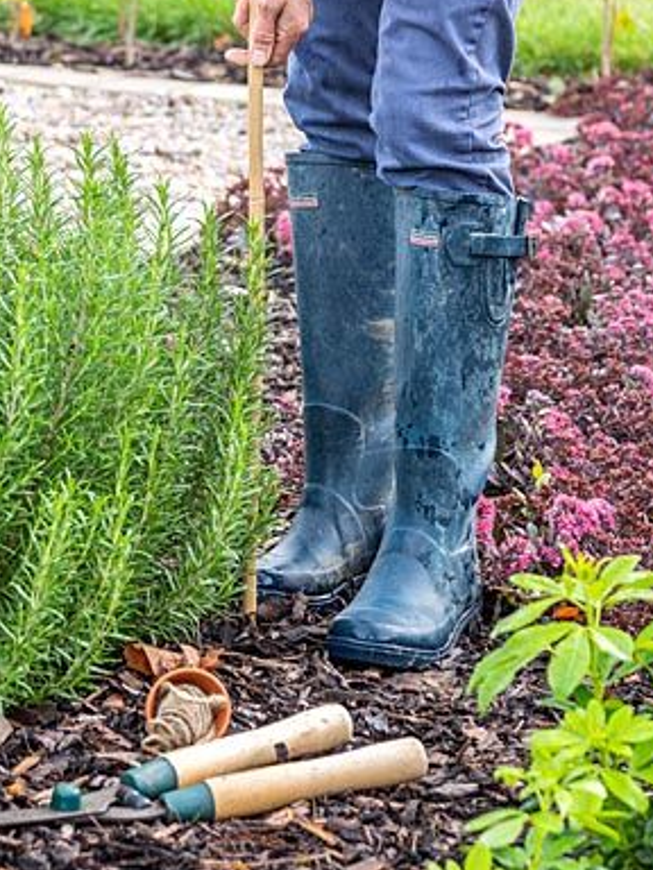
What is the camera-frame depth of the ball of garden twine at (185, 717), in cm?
258.8
